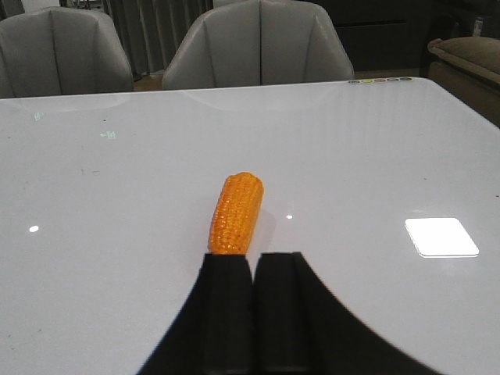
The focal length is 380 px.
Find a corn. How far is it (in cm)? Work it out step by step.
Pixel: (238, 205)
Edge pixels: (216, 208), (255, 219)
Span in the image = sqrt((255 - 216)**2 + (219 - 208)**2) = 41 px
Actual span ~ 4.2 cm
Depth = focal length * actual span / span in the image = 380 * 4.2 / 41 = 38.9 cm
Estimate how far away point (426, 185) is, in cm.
47.6
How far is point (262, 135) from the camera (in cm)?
63.9
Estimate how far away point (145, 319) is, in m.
0.323
